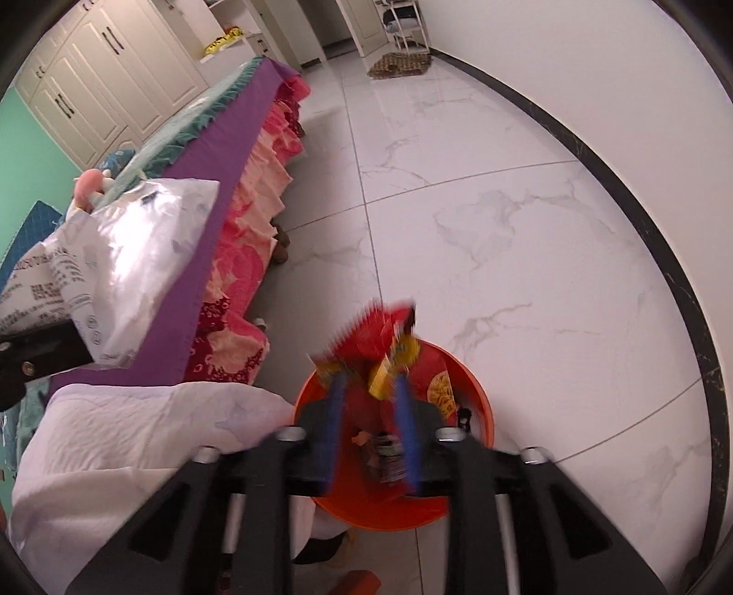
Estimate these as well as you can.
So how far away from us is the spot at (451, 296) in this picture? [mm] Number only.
612
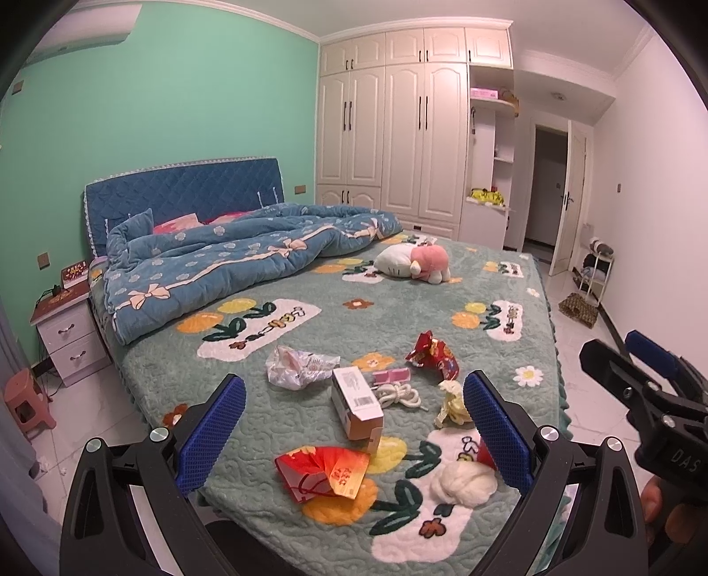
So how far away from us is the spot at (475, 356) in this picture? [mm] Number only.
556
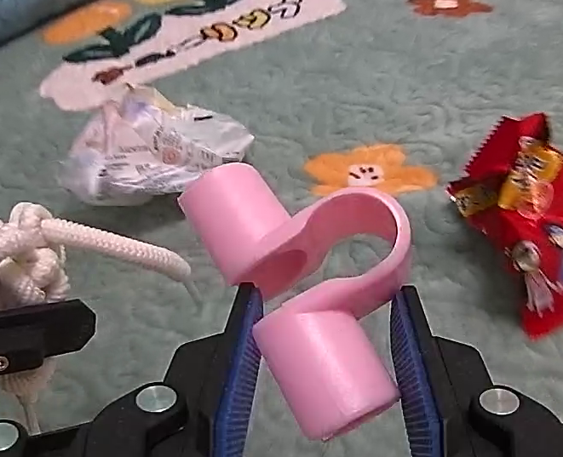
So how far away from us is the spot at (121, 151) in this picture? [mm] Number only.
334
